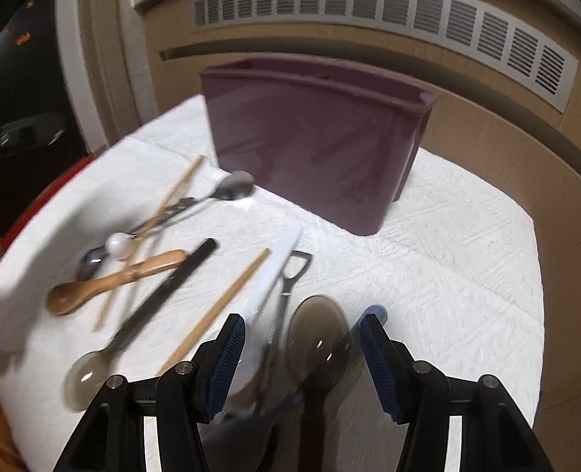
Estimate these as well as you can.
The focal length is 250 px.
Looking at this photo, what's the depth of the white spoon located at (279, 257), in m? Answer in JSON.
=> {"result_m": 0.172}
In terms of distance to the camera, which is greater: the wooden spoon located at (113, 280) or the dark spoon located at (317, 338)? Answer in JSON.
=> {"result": "wooden spoon"}
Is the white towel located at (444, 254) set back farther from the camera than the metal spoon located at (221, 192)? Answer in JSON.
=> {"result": false}
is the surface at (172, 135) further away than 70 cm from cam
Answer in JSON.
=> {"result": false}
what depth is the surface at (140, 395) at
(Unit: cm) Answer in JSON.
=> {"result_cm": 6.0}
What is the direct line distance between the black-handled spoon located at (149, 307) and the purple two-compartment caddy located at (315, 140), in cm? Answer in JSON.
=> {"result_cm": 15.5}
